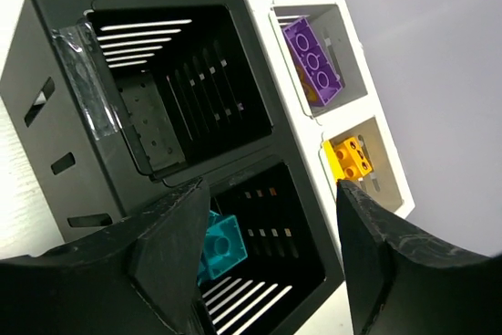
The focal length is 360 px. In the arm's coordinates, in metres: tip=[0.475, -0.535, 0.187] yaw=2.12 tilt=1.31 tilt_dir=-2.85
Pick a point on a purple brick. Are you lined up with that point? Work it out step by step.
Purple brick: at (308, 54)
Where the gripper would land, going straight down: (224, 197)
Error right in the image ≈ 0.075 m
Error up in the image ≈ 0.119 m
Image right, in the arm's axes = (cos(yaw), sin(yaw)) = (cos(2.12), sin(2.12)) = (-0.522, 0.853)
Image up, in the arm's axes = (-sin(yaw), cos(yaw)) = (-0.853, -0.522)
Move = error right × image right + error up × image up = 0.075 × (-0.522, 0.853) + 0.119 × (-0.853, -0.522) = (-0.141, 0.002) m
Goal = tip + move = (0.475, -0.535) + (-0.141, 0.002) = (0.334, -0.533) m
Distance to move = √((-0.141)² + 0.002²) = 0.141 m
Lined up (within 0.02 m)? 0.141 ≥ 0.02, so no
